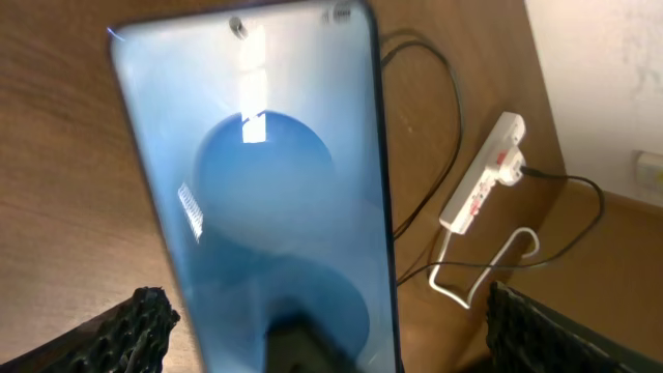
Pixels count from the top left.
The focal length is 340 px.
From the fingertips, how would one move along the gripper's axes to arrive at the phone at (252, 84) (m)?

Left 0.021 metres, up 0.057 metres, forward 0.022 metres

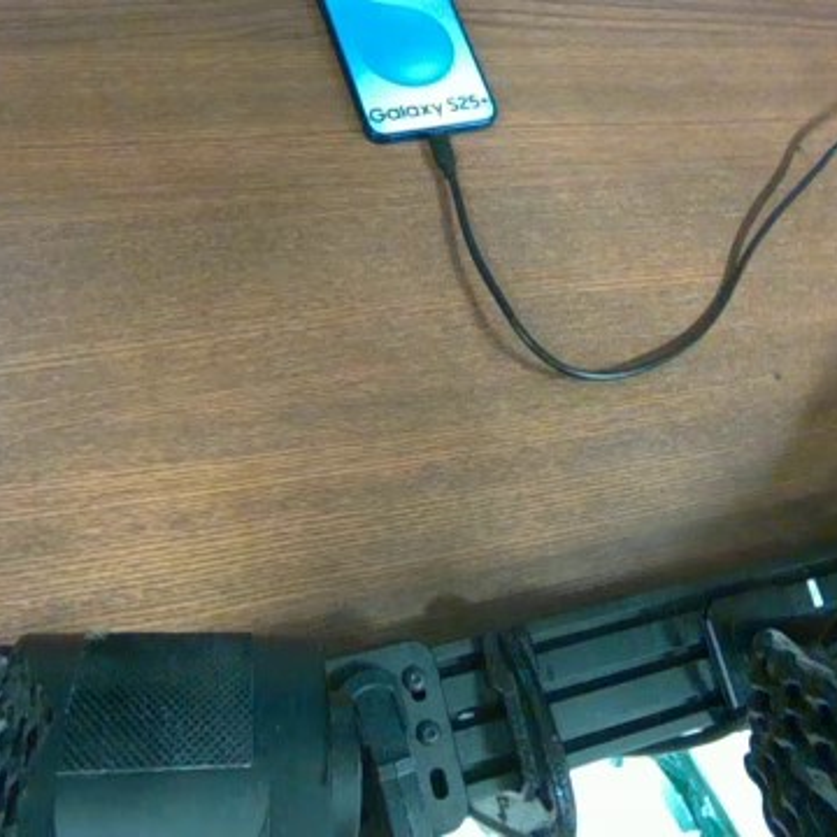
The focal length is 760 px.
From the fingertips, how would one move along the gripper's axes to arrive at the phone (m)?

Right 0.008 metres, up 0.056 metres, forward 0.369 metres

